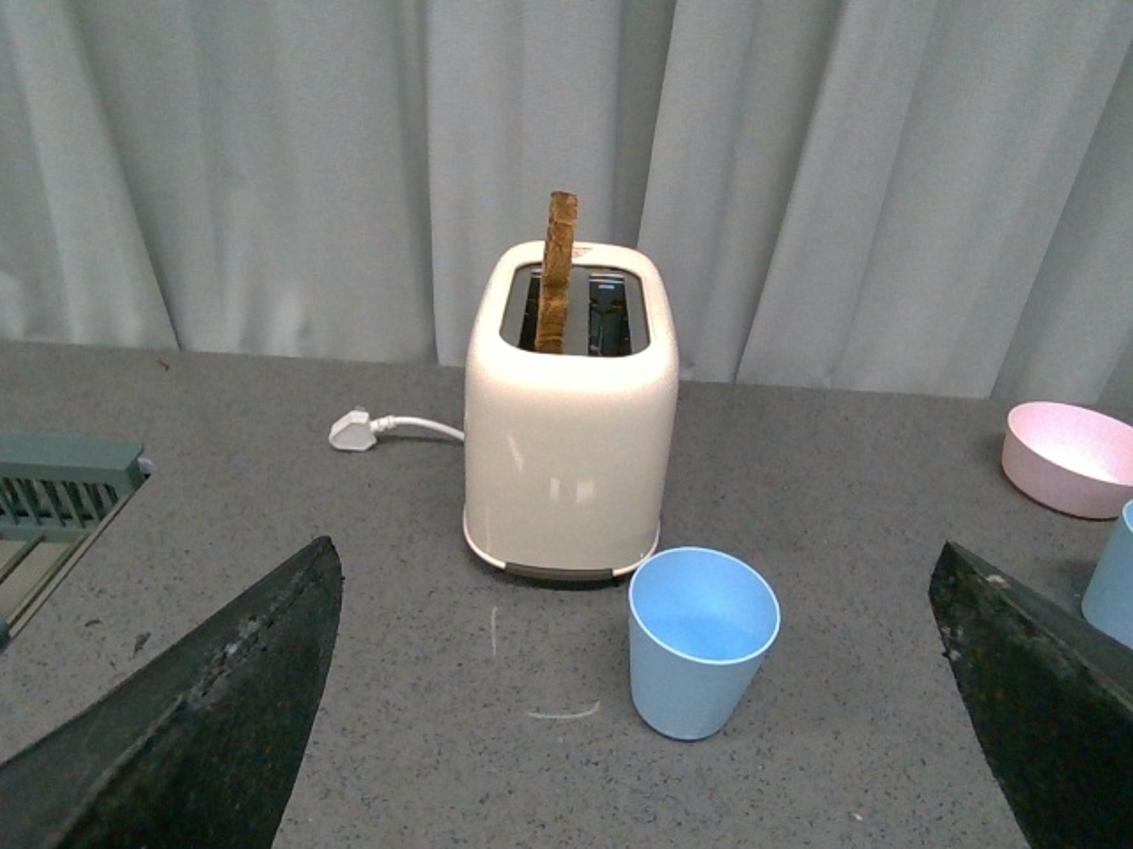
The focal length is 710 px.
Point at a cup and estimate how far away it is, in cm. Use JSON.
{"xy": [701, 641], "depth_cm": 41.3}
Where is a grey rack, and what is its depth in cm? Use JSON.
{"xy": [55, 496], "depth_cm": 57.6}
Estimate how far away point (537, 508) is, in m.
0.435
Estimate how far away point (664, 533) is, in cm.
52.9
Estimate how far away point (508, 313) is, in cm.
45.0
